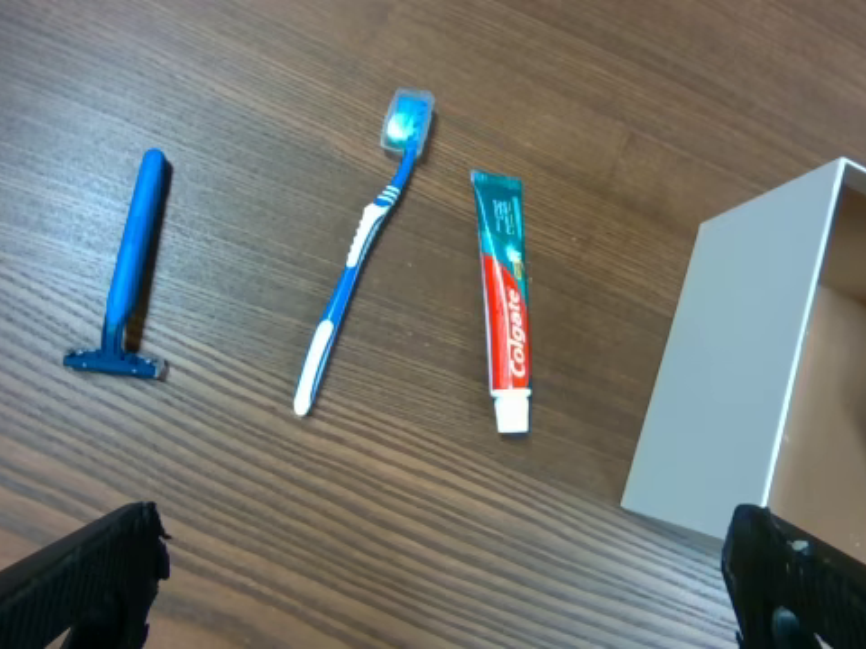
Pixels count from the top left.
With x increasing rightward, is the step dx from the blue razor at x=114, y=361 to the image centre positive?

yes

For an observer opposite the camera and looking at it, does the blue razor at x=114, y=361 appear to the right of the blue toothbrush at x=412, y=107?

yes

